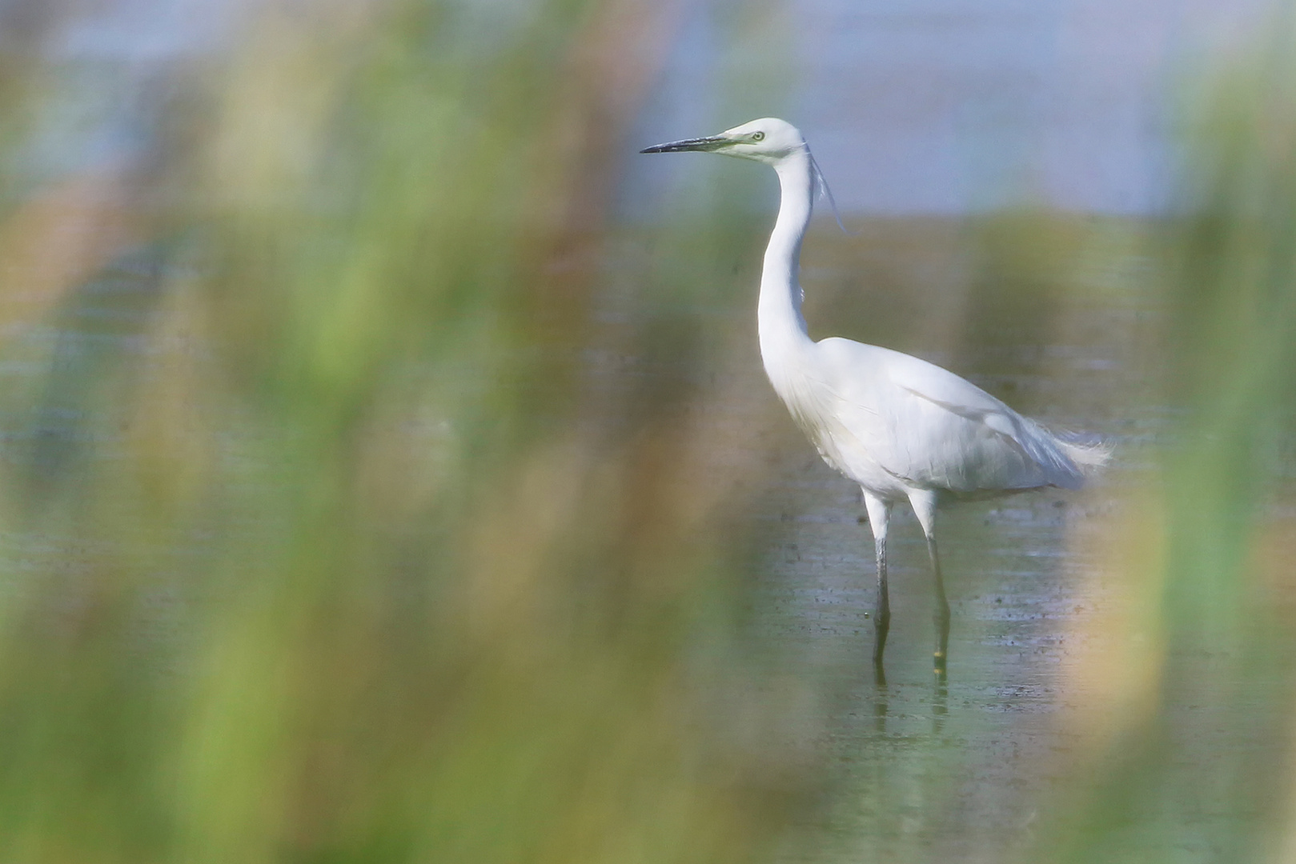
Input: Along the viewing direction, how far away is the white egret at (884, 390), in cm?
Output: around 173.2cm
